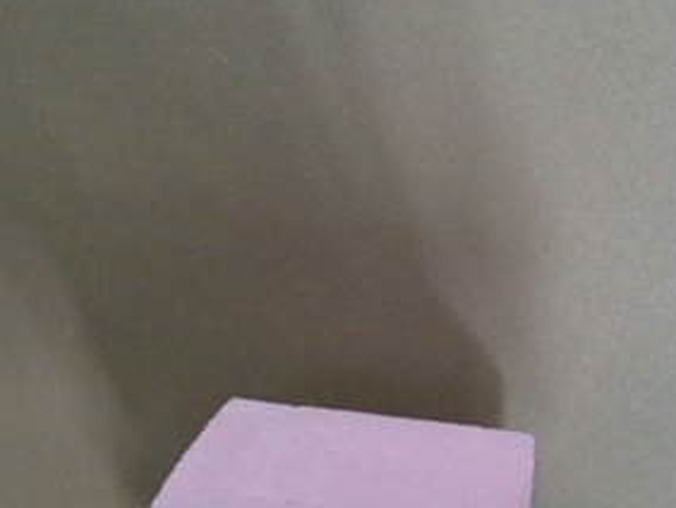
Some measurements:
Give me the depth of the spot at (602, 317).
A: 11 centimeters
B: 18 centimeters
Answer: B
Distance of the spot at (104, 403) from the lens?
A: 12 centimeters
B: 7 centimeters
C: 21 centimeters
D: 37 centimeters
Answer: C
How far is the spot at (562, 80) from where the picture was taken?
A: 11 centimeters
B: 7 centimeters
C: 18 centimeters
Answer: C
